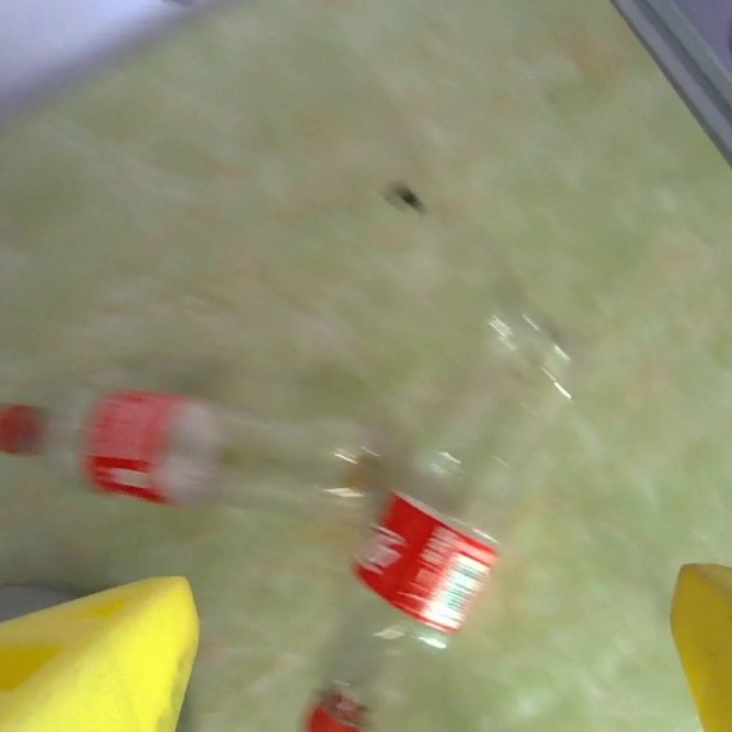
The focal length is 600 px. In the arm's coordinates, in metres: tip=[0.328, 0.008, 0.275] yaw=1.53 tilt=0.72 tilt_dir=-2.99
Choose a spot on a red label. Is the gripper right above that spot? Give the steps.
Red label: pixel (429, 568)
Spot straight below the gripper: (510, 549)
Gap right in the image: about -0.036 m
Gap up in the image: about -0.005 m
Image right, in the arm's axes = (cos(yaw), sin(yaw)) = (cos(1.53), sin(1.53)) = (0.041, 0.999)
Image up, in the arm's axes = (-sin(yaw), cos(yaw)) = (-0.999, 0.041)
Move = gap right * image right + gap up * image up = -0.036 * (0.041, 0.999) + (-0.005) * (-0.999, 0.041) = (0.004, -0.036) m
Target = tip + move = (0.328, 0.008) + (0.004, -0.036) = (0.332, -0.028) m
Distance to move = sqrt(0.004^2 + (-0.036)^2) = 0.036 m
Lined up (within 0.02 m)? 0.036 >= 0.02, so no
